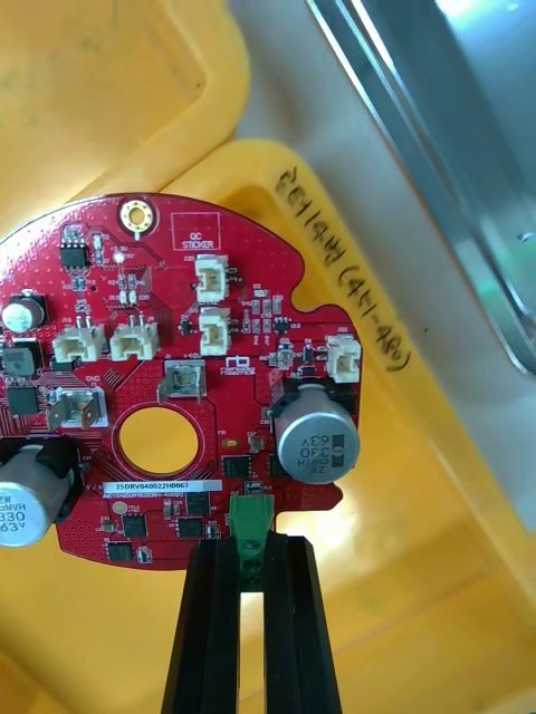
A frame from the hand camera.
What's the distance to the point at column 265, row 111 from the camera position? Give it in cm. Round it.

That's 21 centimeters.

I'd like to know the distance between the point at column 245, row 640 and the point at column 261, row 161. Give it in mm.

295 millimeters or so.

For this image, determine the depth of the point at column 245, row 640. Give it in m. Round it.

I'd estimate 0.29 meters.

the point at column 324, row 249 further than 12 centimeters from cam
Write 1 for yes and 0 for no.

1

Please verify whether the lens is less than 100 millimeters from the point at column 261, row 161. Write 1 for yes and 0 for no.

0

